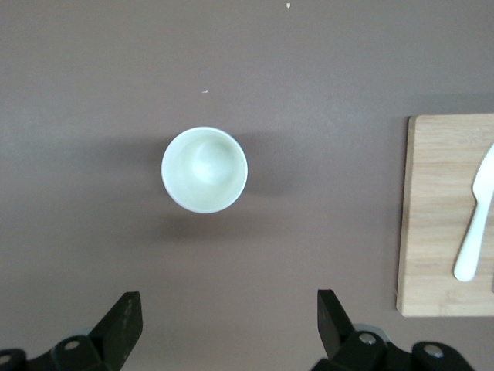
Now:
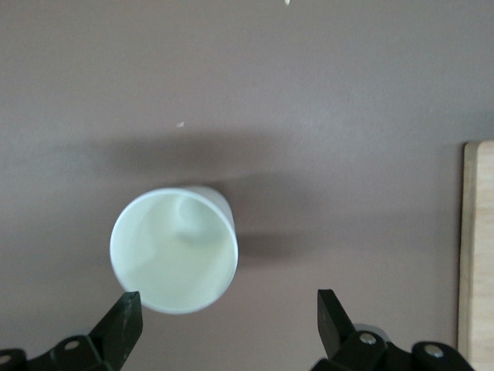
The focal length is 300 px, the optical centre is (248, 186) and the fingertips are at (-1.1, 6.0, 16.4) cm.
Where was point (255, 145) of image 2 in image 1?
[260, 110]
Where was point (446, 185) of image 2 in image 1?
[395, 145]
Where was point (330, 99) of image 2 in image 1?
[315, 79]
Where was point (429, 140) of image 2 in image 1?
[384, 113]
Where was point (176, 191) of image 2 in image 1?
[209, 129]
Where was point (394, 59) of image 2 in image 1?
[362, 52]
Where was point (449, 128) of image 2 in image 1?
[399, 105]
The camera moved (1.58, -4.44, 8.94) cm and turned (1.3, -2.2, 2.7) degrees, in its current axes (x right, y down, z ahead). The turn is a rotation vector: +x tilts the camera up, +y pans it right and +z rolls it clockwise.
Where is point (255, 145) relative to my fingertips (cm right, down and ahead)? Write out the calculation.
Same point in image 1: (260, 110)
Lens distortion: small
Corrected for the turn = (260, 110) rotated by (-1.3, 2.2, -2.7) degrees = (268, 116)
Parallax in y = 116 - 145 = -29 px
Pixels from centre = 116 - 186 = -70 px
Depth = (focal length * move down - pixels from centre * move ahead) / parallax = (300 * (-4.44) - (-70) * 8.94) / (-29) = (-1332 - (-625.8)) / (-29) = -706.2 / (-29) = 24.4 cm
Right of the camera = (x - centre x) * depth / focal length = (255 - 248) * 24.4 / 300 = 0.6 cm
Down from the camera = (y - centre y) * depth / focal length = (145 - 186) * 24.4 / 300 = -3.3 cm
Offset = (right, down, depth) - fingertips = (0.6, -3.3, 24.4) - (-1.1, 6.0, 16.4) = (1.7, -9.3, 8.0) cm
If I closed now, would that point be between the fingertips? no
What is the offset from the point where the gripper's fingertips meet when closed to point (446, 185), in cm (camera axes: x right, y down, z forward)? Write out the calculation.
Same point in image 1: (395, 145)
Lens distortion: small
Corrected for the turn = (395, 145) rotated by (-1.3, 2.2, -2.7) degrees = (407, 144)
Parallax in y = 144 - 185 = -41 px
Pixels from centre = 144 - 186 = -42 px
Depth = (focal length * move down - pixels from centre * move ahead) / parallax = (300 * (-4.44) - (-42) * 8.94) / (-41) = (-1332 - (-375.48)) / (-41) = -956.52 / (-41) = 23.3 cm
Right of the camera ≈ 15.6 cm
Down from the camera ≈ -0.1 cm
Offset = (right, down, depth) - fingertips = (15.6, -0.1, 23.3) - (-1.1, 6.0, 16.4) = (16.7, -6.1, 6.9) cm
If I closed now, would that point be between the fingertips? no
